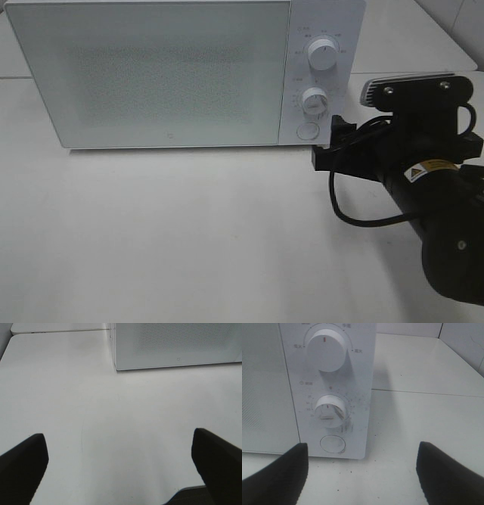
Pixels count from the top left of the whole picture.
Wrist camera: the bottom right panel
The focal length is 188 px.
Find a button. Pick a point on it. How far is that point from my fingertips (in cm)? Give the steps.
Where the fingertips would meet: at (363, 455), depth: about 12.0 cm
Button: at (332, 443), depth: about 26.8 cm
Ahead = object depth - fingertip depth = 26.8 - 12.0 = 14.8 cm
Right of the fingertips: about -4.3 cm
Down from the fingertips: about 2.1 cm
Straight-line distance = sqrt(ahead^2 + right^2 + down^2) = sqrt(14.8^2 + (-4.3)^2 + 2.1^2) = 15.6 cm
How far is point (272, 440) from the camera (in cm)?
27.0
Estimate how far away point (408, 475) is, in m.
0.288
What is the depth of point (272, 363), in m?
0.205
